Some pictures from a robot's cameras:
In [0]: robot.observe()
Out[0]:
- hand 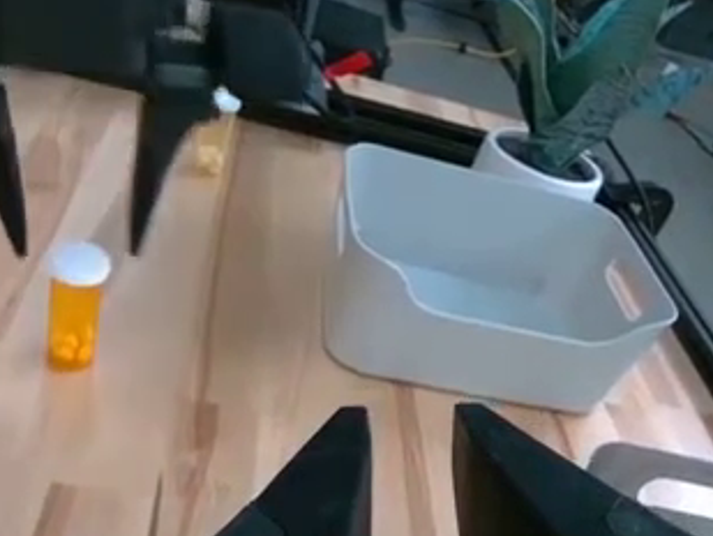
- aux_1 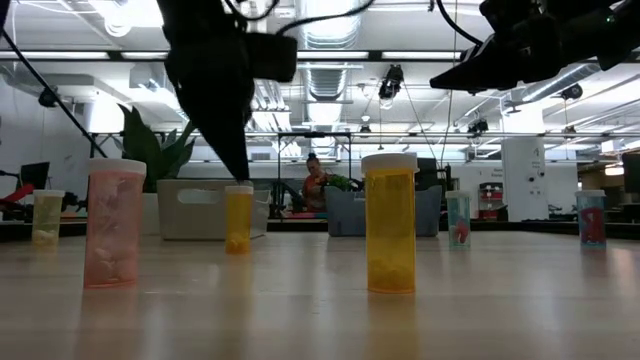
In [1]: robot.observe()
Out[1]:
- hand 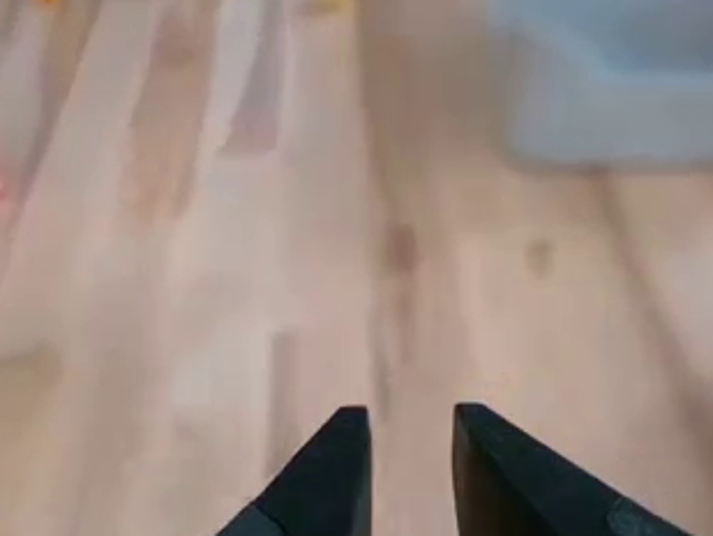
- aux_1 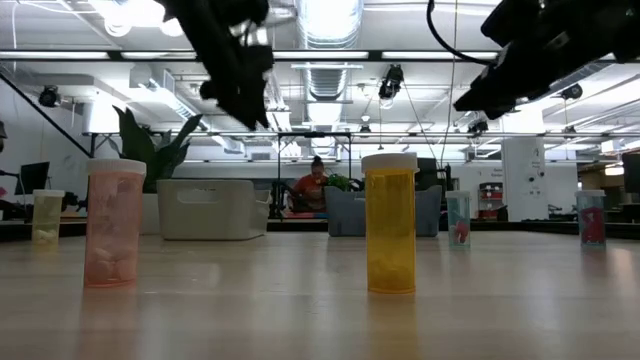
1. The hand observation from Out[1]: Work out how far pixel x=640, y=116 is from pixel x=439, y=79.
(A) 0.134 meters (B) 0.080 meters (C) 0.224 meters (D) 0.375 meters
(A) 0.134 meters
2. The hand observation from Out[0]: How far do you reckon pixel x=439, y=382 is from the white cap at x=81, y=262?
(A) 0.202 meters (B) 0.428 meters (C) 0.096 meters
(A) 0.202 meters
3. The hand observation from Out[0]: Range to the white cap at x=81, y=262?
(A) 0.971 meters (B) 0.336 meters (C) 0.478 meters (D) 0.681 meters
(B) 0.336 meters
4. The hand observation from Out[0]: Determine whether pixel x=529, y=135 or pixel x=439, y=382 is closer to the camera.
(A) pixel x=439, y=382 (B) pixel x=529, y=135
(A) pixel x=439, y=382
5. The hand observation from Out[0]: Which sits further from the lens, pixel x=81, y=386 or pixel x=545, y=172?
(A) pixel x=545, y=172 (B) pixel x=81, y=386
(A) pixel x=545, y=172
